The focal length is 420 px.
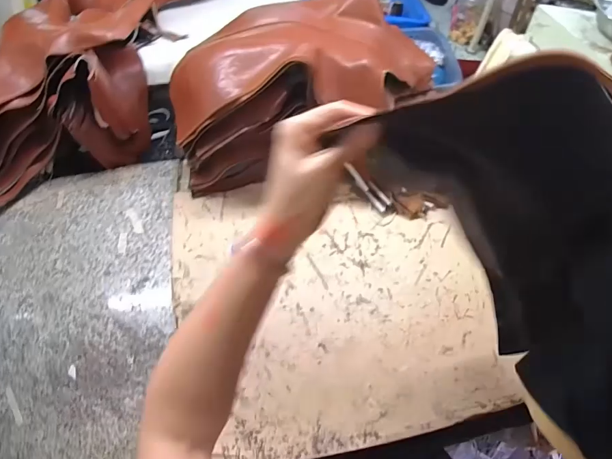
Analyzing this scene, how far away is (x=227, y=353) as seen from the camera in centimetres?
32.4

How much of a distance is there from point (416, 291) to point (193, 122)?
1.310ft

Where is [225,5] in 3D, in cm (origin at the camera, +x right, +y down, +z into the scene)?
(-23.4, -53.3, 93.0)

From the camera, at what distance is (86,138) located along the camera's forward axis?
2.038 ft

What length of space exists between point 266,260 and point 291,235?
28 mm

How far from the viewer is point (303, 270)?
22.92 inches

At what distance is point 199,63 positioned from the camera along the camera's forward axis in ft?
1.98

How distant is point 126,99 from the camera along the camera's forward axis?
68.4 centimetres

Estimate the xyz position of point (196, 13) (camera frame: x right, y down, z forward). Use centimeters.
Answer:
(-29.8, -49.5, 90.2)

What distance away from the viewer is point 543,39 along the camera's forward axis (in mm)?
621

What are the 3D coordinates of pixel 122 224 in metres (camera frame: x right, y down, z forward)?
(-0.296, -0.001, 0.625)

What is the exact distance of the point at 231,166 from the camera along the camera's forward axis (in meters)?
0.63

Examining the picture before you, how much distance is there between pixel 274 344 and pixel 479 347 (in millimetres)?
265

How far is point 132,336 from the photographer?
1.708ft

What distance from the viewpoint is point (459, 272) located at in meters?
0.57
